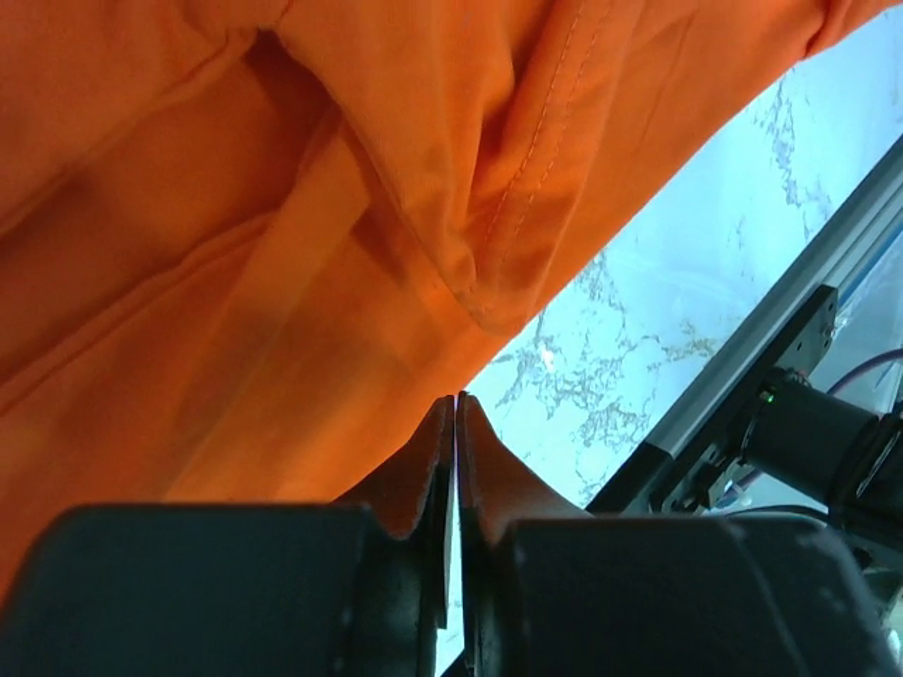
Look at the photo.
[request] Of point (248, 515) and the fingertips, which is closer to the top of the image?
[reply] The fingertips.
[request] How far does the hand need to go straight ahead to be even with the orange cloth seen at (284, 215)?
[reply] About 1.0 cm.
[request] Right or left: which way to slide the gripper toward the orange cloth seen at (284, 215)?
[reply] Left.
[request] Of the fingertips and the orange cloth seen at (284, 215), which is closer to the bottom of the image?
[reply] The fingertips.
